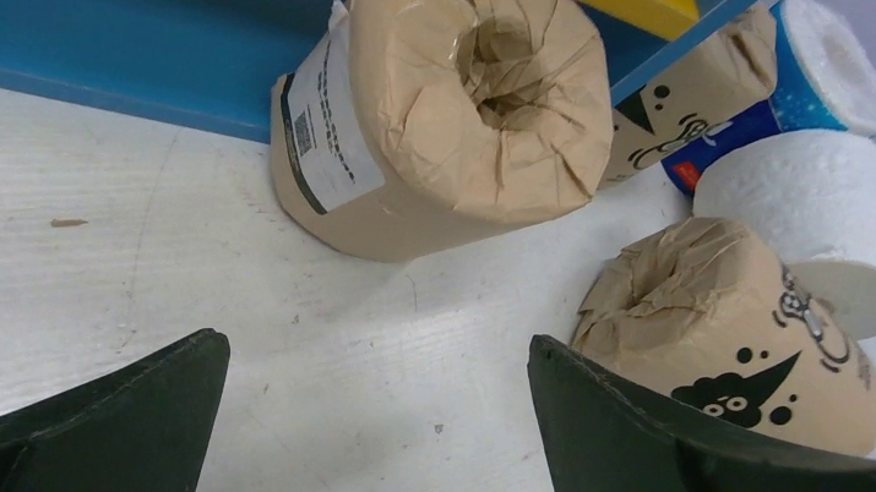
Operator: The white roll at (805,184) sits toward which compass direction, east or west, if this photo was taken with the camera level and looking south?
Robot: West.
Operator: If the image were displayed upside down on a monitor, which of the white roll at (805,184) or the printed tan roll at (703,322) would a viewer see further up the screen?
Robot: The printed tan roll.
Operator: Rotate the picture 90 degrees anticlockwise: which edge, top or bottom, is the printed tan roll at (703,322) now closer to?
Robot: Top.
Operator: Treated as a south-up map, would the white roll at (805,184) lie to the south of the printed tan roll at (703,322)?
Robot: Yes.
